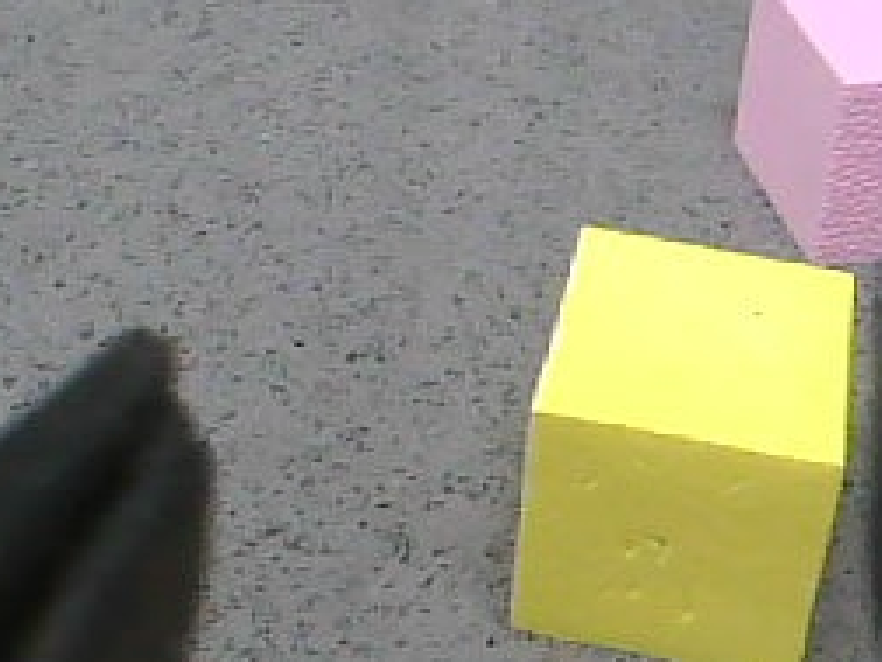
How wide must the gripper open to fit around the yellow cube? (Unit: millimeters) Tell me briefly.
=> A grasp on the yellow cube requires a jaw opening of about 58 mm.
how long is the yellow cube
(Unit: millimeters) Tell me briefly.
=> The longest side of the yellow cube is approximately 83 mm.
